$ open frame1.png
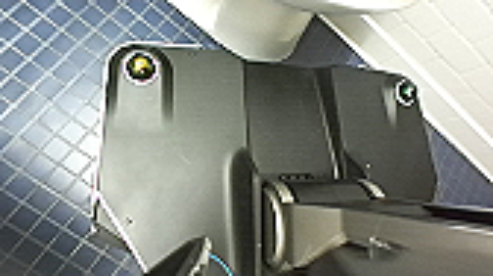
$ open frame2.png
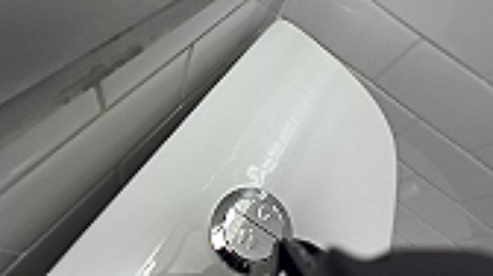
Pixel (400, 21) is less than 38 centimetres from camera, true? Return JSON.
{"result": true}
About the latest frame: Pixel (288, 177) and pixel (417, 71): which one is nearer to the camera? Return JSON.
{"result": "pixel (288, 177)"}
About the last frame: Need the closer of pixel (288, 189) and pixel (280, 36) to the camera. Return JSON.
{"result": "pixel (288, 189)"}
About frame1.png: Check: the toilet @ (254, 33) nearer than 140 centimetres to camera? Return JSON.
{"result": true}
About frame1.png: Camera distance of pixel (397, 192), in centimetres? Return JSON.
{"result_cm": 49.8}
